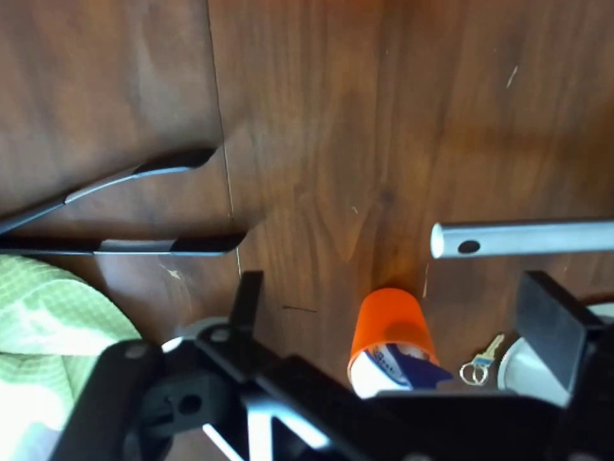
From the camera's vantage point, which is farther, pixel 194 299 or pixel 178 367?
pixel 194 299

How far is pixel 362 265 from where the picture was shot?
1.418ft

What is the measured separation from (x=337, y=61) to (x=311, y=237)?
154 millimetres

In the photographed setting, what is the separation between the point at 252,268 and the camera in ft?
1.474

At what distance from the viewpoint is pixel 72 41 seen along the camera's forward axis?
351 mm

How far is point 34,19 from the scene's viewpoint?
1.132 ft

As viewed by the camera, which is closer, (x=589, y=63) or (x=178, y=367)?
(x=178, y=367)

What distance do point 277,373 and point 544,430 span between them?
0.165 feet

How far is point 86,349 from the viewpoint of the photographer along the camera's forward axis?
1.651 feet

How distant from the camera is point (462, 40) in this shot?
1.053 feet

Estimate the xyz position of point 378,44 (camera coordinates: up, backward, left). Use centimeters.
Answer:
(13.0, -32.8, -5.0)

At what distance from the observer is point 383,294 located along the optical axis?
0.431m

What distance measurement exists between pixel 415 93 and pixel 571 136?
12.0cm

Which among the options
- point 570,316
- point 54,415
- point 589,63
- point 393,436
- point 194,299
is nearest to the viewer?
point 393,436

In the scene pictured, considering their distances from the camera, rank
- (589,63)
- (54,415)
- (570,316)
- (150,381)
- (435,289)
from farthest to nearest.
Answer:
(54,415), (435,289), (589,63), (570,316), (150,381)

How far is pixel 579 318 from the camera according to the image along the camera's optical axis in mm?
126

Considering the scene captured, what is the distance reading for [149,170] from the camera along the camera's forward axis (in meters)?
0.386

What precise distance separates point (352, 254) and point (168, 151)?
0.183 meters

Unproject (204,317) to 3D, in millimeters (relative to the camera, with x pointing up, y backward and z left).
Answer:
(-92, -493, 108)

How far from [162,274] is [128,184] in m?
0.100

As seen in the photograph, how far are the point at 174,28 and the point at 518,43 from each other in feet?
0.784

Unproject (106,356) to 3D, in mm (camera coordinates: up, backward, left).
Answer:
(-28, -105, 45)

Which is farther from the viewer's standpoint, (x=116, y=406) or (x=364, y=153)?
(x=364, y=153)
